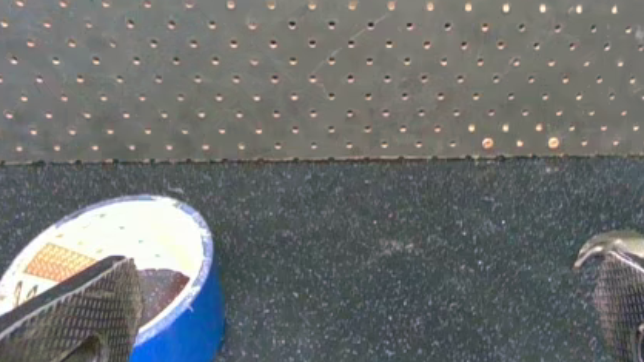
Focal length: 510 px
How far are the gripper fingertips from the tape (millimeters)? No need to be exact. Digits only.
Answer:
203
